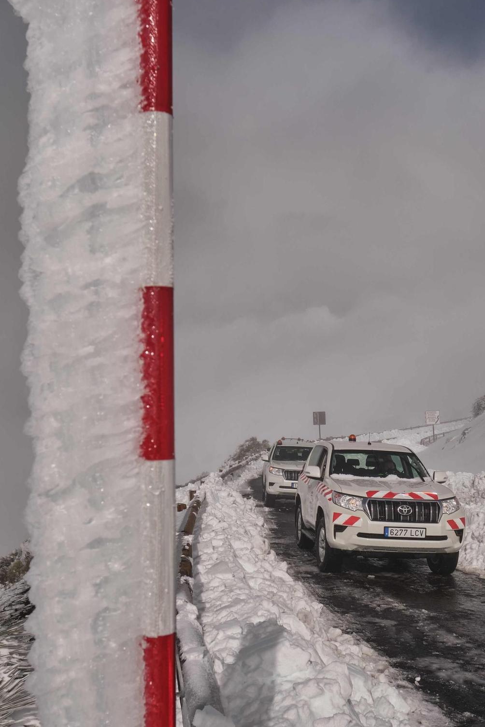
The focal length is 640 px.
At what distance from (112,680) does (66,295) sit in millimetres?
715

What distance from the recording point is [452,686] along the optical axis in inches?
206

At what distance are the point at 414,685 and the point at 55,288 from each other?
5098 millimetres

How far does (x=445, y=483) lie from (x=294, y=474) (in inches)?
318

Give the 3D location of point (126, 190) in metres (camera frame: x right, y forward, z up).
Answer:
(-0.22, 1.22, 0.33)

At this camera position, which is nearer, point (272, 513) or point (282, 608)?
point (282, 608)

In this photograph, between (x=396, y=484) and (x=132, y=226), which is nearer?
(x=132, y=226)

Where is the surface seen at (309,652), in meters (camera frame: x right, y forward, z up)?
(0.46, 4.43, -1.97)

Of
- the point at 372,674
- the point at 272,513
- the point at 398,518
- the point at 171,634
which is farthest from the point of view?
the point at 272,513

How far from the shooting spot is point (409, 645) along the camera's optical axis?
625 centimetres

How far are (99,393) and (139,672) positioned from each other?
51cm

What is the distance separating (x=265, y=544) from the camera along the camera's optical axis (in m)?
10.3

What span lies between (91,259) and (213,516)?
10.9m

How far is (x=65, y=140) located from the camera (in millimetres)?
1272

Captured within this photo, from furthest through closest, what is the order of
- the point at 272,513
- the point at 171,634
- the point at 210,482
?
the point at 210,482 → the point at 272,513 → the point at 171,634

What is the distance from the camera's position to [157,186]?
122cm

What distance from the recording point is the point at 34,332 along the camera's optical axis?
4.13 ft

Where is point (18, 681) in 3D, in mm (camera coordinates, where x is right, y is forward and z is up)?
(-1194, 3549, -1697)

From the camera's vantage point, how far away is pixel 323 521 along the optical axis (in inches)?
371

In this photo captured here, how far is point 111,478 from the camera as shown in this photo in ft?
3.96

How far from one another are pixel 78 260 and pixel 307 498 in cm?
1005

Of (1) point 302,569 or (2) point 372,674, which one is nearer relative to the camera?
(2) point 372,674

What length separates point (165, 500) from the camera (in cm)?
118
